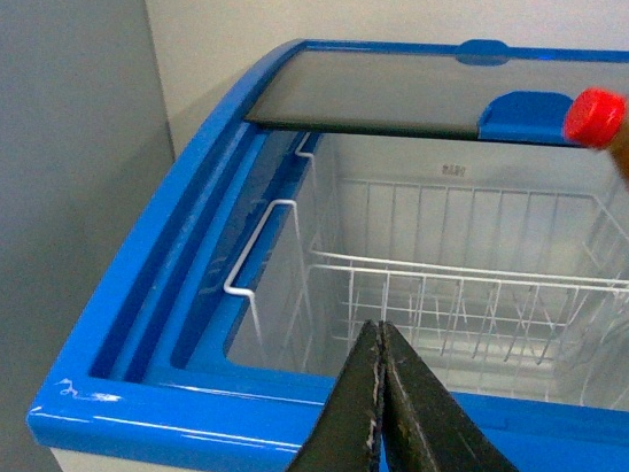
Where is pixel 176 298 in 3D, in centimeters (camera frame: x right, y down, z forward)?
(-8.0, 3.6, 26.9)

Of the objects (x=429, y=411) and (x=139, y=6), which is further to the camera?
(x=139, y=6)

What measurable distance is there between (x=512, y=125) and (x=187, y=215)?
25.9 cm

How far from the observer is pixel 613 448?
176 mm

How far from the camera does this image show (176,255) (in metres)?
0.27

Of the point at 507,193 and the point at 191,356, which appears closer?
the point at 191,356

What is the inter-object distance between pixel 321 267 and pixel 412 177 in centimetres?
23.6

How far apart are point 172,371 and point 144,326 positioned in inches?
1.10

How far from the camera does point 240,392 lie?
9.05 inches

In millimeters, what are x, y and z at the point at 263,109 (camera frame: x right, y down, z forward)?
(-45, -112, 412)

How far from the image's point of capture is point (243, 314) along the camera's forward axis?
11.77 inches

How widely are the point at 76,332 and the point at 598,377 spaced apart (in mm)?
582

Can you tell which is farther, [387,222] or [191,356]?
[387,222]

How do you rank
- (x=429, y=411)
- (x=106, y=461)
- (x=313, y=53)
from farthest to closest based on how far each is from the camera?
(x=313, y=53), (x=106, y=461), (x=429, y=411)

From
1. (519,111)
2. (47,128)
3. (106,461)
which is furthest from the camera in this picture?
(47,128)

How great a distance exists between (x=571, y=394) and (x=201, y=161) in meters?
0.57

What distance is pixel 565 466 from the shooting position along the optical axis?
0.562 ft

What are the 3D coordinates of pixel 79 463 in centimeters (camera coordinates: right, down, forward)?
(-11.1, 10.7, 21.8)

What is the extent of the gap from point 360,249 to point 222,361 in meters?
0.51

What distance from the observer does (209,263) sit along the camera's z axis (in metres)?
0.29

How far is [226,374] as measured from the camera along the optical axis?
0.25 metres

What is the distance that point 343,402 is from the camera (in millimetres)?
73

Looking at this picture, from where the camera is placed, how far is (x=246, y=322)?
30.1 centimetres
